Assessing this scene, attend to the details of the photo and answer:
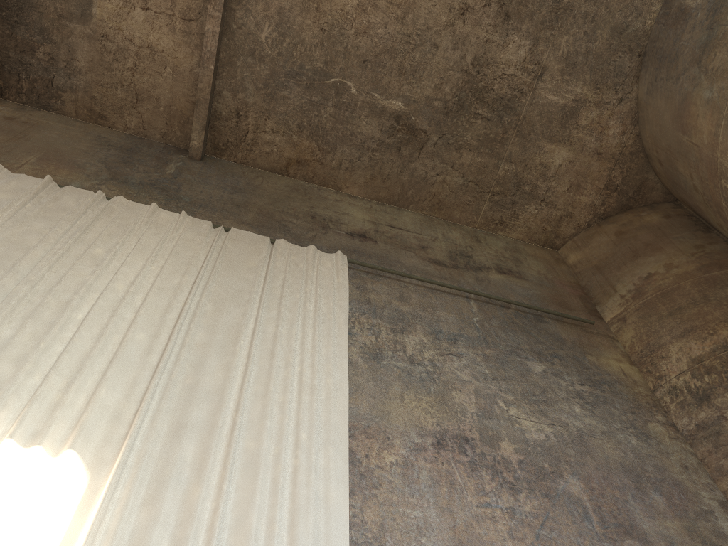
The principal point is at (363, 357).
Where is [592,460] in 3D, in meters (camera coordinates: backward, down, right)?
(-6.12, 1.01, 2.24)

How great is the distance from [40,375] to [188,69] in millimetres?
6435

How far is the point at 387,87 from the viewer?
9.59 m

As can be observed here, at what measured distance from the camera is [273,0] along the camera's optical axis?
8910 millimetres

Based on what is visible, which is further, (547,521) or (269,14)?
(269,14)

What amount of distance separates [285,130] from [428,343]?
4871 mm

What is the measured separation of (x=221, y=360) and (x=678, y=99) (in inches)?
284

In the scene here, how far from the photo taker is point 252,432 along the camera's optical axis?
485 cm

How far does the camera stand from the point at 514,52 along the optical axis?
30.7ft

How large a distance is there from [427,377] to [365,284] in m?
1.91

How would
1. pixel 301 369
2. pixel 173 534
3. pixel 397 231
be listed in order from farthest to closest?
pixel 397 231 > pixel 301 369 > pixel 173 534

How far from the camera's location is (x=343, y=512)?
14.6 feet

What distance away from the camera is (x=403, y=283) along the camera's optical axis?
822 cm

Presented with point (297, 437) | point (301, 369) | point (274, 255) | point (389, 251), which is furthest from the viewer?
point (389, 251)

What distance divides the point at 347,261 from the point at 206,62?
3841mm

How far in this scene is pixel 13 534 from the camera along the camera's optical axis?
362cm

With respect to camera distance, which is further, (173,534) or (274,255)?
(274,255)

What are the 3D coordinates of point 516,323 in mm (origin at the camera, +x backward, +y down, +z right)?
(-8193, -441, 2000)

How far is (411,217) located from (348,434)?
19.5 ft

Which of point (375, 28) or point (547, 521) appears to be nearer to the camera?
point (547, 521)

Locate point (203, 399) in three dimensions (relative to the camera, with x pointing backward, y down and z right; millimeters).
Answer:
(-4976, 338, -1277)

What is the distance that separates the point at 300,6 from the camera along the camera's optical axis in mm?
8964

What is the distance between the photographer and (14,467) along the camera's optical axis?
396 cm
